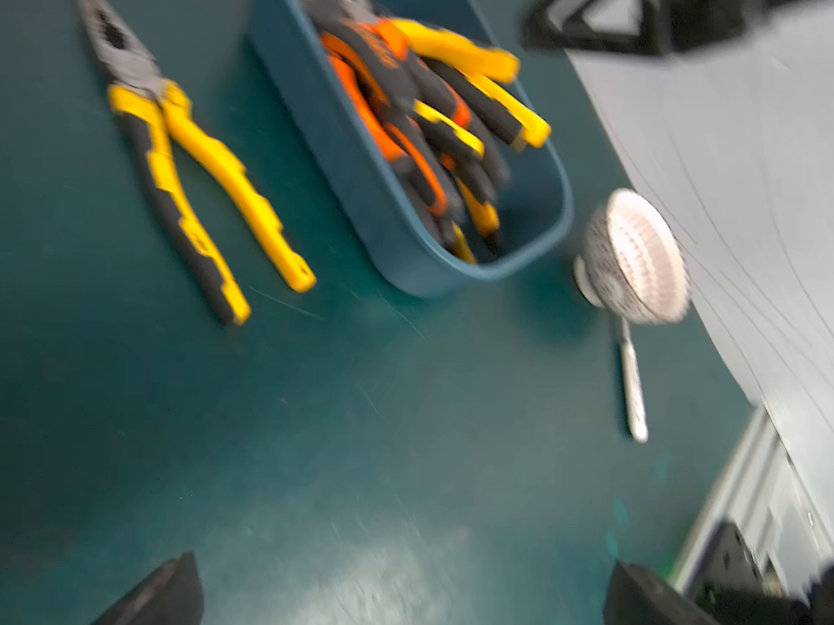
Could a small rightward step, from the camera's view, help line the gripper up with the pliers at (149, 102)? no
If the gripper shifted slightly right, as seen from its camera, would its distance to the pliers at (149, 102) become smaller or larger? larger
